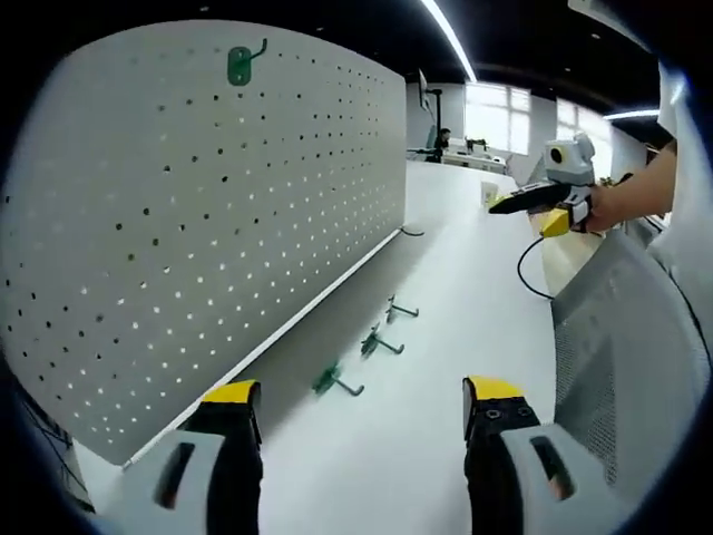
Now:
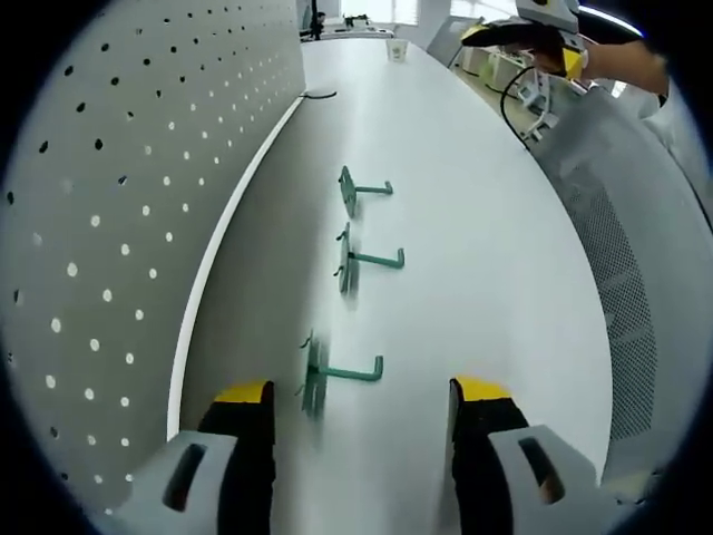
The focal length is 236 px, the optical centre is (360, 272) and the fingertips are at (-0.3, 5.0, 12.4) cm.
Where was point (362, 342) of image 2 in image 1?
[359, 377]
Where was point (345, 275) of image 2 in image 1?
[366, 345]
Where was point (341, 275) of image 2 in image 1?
[364, 343]
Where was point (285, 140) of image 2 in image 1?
[367, 270]
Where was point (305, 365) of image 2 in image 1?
[325, 370]
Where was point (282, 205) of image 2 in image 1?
[352, 302]
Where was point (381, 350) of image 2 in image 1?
[365, 384]
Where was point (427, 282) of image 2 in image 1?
[409, 366]
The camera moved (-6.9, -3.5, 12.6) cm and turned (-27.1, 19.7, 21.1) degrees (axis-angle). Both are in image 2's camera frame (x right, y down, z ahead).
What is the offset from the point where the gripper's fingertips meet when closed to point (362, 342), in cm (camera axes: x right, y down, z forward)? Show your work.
Same point in image 1: (359, 377)
Lens distortion: too large to triangulate
Depth ≈ 13.3 cm
Right of the camera ≈ 0.1 cm
Down from the camera ≈ 4.1 cm
From the fingertips = (right, down, depth) - fingertips = (0.1, 4.1, 13.3) - (-0.3, 5.0, 12.4) = (0.4, -0.9, 0.9) cm
Between the fingers? maybe
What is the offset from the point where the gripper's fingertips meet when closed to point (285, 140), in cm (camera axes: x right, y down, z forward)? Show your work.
Same point in image 1: (367, 270)
Lens distortion: too large to triangulate
Depth ≈ 23.9 cm
Right of the camera ≈ -8.9 cm
Down from the camera ≈ -15.7 cm
From the fingertips = (right, down, depth) - fingertips = (-8.9, -15.7, 23.9) - (-0.3, 5.0, 12.4) = (-8.6, -20.7, 11.5) cm
Between the fingers? no
